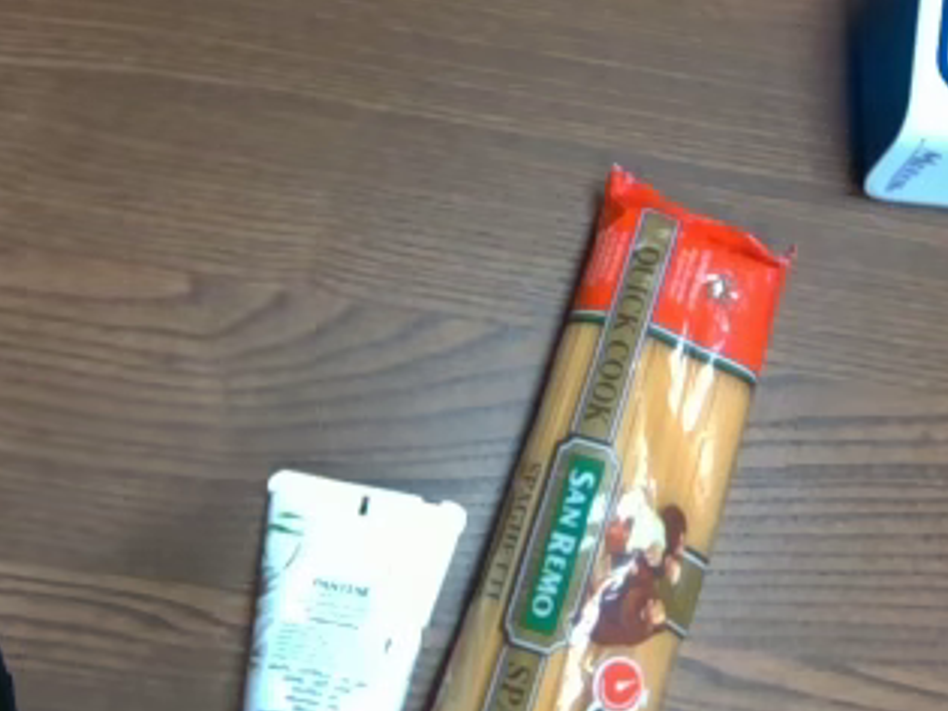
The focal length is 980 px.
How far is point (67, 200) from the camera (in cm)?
40.5
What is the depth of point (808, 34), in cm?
47.8
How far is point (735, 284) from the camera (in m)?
0.399
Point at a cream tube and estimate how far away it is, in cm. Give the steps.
Location: (359, 546)
Edges: (247, 678), (405, 696)
Size in pixels = √((405 − 247)² + (696 − 678)²) = 159 px
True size ≈ 5.7 cm
Distance = focal length × true size / size in pixels = 980 × 5.7 / 159 = 35.1 cm
